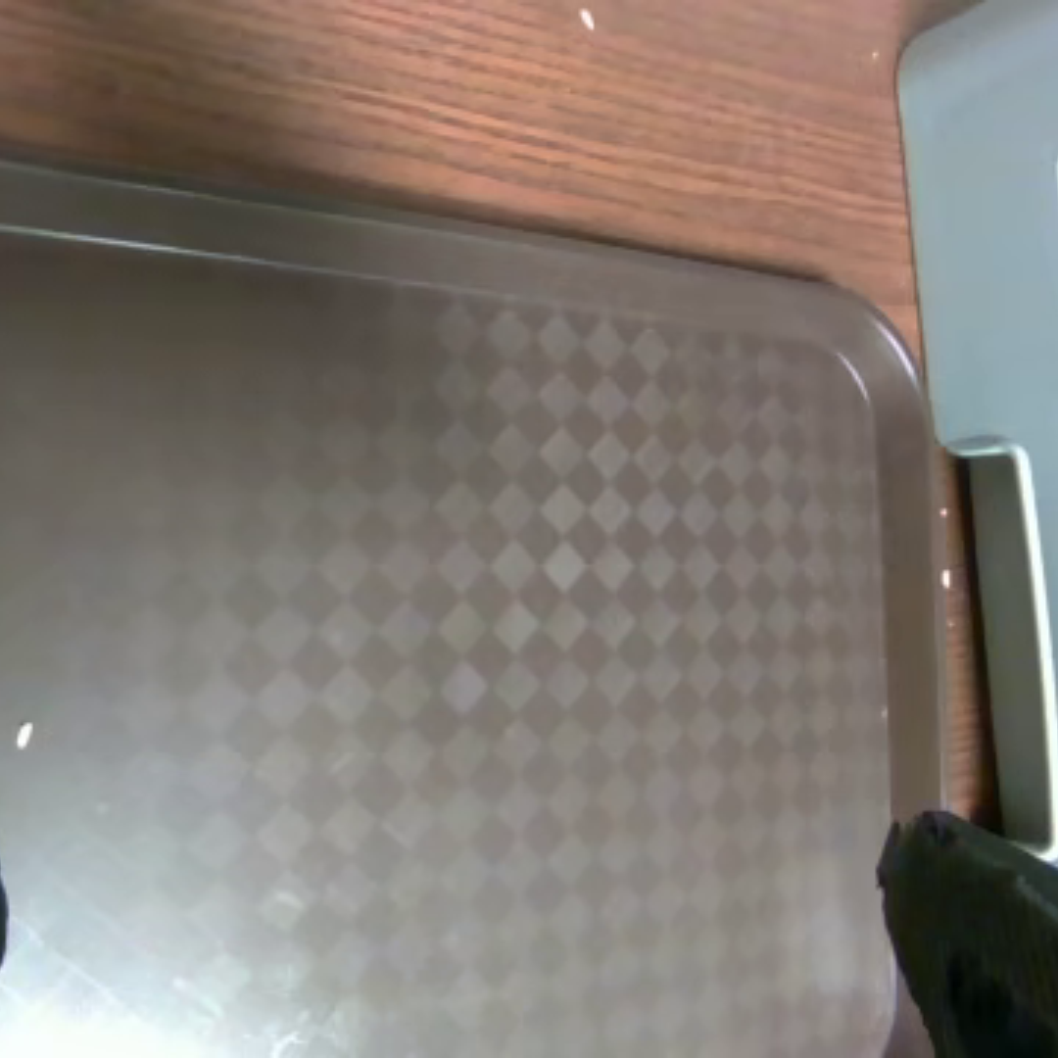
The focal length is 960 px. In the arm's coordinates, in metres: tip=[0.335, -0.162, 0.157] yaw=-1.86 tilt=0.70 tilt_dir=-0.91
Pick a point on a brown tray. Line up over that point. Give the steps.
Brown tray: pixel (307, 553)
Spot straight below the gripper: (146, 715)
Gap right in the image ~ 0.042 m
Gap up in the image ~ 0.043 m
Image right, in the arm's axes = (cos(yaw), sin(yaw)) = (cos(-1.86), sin(-1.86)) = (-0.285, -0.958)
Image up, in the arm's axes = (-sin(yaw), cos(yaw)) = (0.958, -0.285)
Move = gap right * image right + gap up * image up = 0.042 * (-0.285, -0.958) + 0.043 * (0.958, -0.285) = (0.029, -0.052) m
Goal = tip + move = (0.335, -0.162) + (0.029, -0.052) = (0.364, -0.214) m
Distance to move = sqrt(0.029**2 + (-0.052)**2) = 0.060 m
Lined up to begin with (within 0.02 m)? 0.060 >= 0.02, so no
